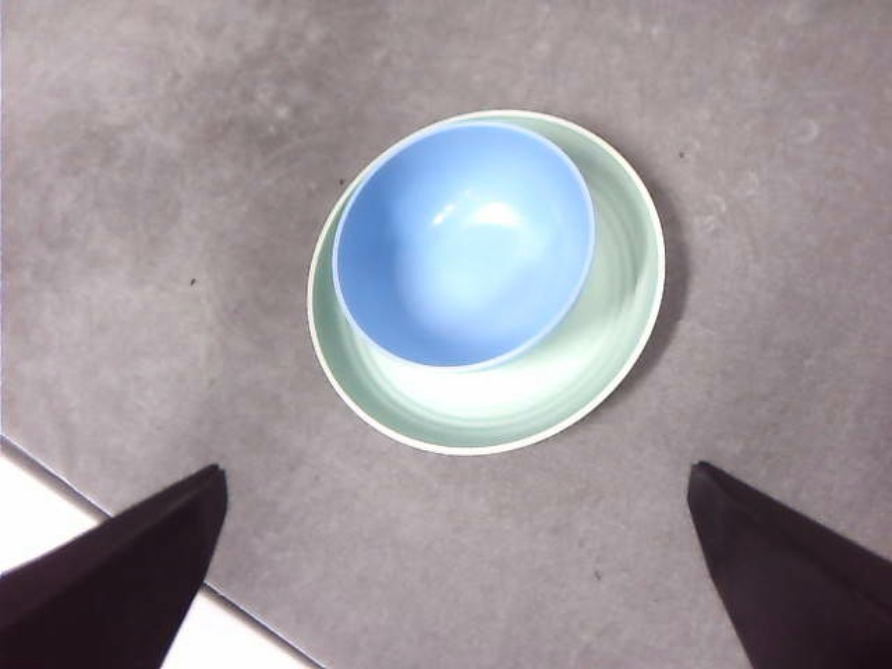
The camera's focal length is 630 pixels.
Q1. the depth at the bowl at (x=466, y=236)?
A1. ~14.9 inches

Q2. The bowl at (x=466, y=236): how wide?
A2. ~5.4 inches

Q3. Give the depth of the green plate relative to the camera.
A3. ~13.6 inches

